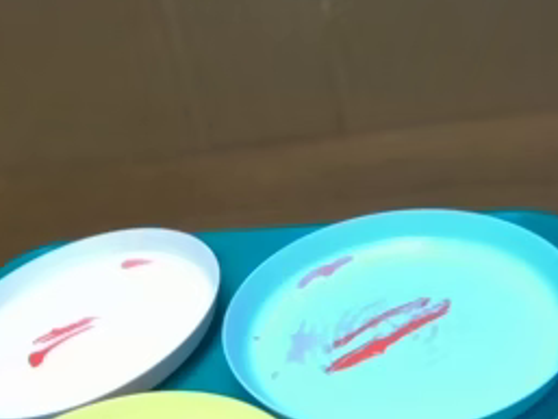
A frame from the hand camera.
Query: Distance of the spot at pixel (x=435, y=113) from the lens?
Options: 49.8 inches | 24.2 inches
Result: 24.2 inches
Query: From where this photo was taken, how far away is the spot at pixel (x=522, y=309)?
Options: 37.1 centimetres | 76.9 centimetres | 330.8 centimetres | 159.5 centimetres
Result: 37.1 centimetres
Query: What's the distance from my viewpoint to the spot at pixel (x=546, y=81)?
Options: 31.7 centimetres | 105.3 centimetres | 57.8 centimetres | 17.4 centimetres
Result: 57.8 centimetres
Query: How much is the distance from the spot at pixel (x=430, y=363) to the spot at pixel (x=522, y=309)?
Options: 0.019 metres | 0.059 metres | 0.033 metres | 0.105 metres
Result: 0.059 metres
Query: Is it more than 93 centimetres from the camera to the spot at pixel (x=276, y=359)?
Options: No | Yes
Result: No
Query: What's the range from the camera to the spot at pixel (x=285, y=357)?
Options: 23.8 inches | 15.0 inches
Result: 15.0 inches
